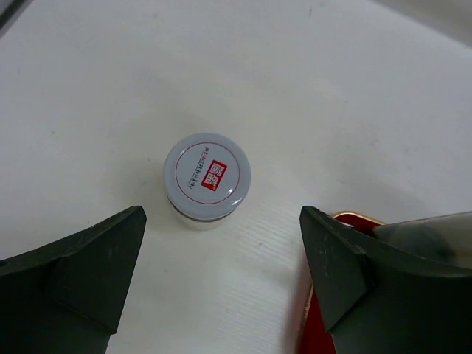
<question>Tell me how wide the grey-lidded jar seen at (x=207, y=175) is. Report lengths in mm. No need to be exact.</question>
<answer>63 mm</answer>
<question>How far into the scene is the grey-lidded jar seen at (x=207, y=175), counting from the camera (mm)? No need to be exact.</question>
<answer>200 mm</answer>
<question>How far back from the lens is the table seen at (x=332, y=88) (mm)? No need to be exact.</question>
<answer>349 mm</answer>
